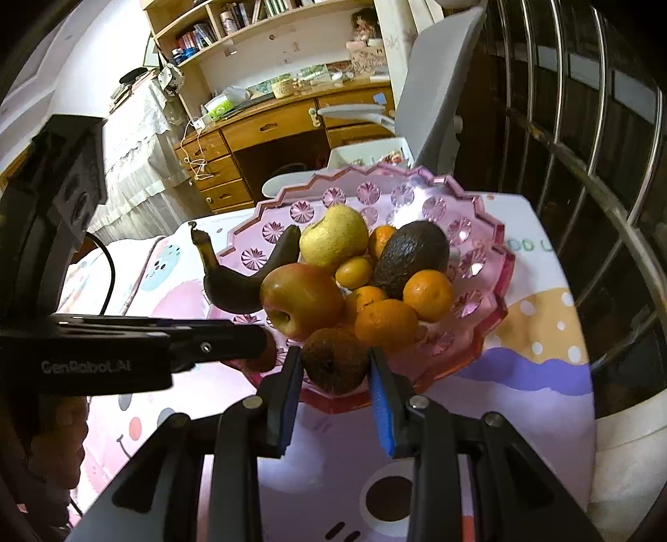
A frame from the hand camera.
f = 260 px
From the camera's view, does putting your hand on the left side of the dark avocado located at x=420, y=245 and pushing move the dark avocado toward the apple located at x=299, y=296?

No

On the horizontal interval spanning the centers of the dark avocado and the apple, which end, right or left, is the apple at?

Left

